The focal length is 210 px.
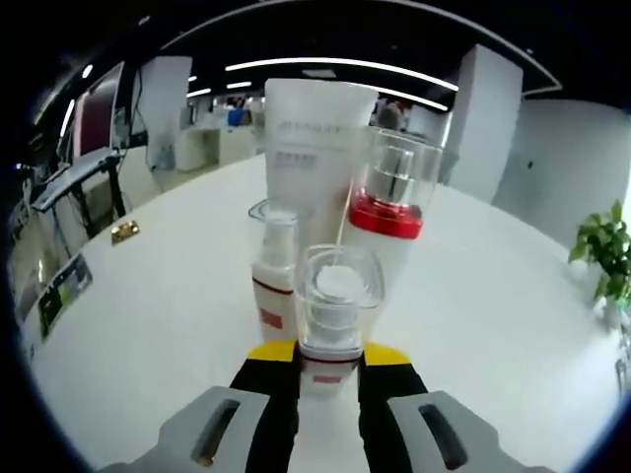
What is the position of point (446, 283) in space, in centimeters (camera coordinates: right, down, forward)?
(16.5, 5.1, 25.8)

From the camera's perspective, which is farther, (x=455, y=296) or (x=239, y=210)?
(x=239, y=210)

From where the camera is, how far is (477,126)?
5.497 feet

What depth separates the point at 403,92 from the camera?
339.5 centimetres

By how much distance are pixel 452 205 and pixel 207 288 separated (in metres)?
0.678

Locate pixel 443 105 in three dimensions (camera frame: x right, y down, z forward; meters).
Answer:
(2.518, -3.111, 3.306)

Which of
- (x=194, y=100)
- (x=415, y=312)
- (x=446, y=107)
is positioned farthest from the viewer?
(x=446, y=107)

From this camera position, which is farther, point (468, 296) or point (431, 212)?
point (431, 212)

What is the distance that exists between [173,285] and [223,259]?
0.073 metres

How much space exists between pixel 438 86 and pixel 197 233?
5.099 meters

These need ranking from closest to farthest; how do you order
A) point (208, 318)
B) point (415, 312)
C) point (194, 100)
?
point (208, 318) → point (415, 312) → point (194, 100)

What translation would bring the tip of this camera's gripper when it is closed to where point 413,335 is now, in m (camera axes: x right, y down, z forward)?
(0.074, 0.033, 0.056)

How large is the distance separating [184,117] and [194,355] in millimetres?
3714

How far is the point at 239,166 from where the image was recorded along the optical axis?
1.937 ft

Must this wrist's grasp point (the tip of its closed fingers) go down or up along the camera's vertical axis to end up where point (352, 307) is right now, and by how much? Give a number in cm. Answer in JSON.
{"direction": "up", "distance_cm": 3.3}

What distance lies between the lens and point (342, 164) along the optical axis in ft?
0.336

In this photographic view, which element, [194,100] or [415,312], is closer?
[415,312]

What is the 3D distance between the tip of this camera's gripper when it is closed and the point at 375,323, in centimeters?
7.6

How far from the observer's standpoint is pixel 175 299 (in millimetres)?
172

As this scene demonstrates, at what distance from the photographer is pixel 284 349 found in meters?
0.088

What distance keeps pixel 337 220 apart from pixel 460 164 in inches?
104.06

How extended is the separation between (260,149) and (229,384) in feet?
6.240

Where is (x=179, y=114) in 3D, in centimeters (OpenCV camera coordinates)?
(-236.3, -210.2, 217.1)

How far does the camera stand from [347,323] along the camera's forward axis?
77 mm

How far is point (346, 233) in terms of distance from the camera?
10.3cm

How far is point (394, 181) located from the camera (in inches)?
3.55

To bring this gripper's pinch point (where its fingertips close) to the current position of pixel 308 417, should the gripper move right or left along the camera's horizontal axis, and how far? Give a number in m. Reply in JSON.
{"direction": "left", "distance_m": 0.026}
